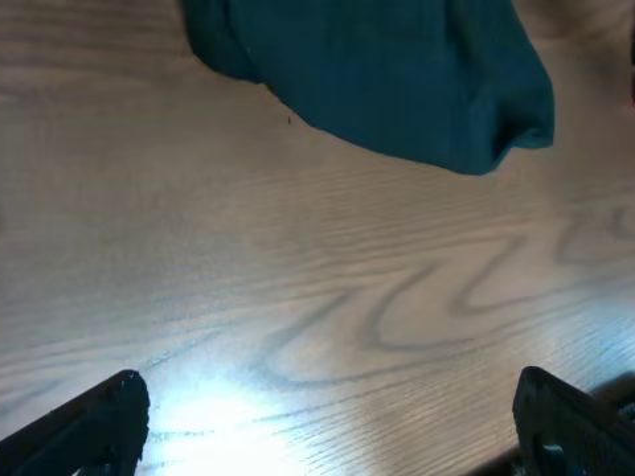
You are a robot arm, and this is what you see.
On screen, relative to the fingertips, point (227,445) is lower.
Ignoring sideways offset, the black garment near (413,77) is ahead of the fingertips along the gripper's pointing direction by 12.2 inches.
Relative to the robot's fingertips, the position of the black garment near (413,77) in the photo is higher.
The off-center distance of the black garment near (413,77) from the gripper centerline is 3.0 inches to the right.
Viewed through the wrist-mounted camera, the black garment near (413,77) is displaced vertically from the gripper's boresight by 1.4 inches up.
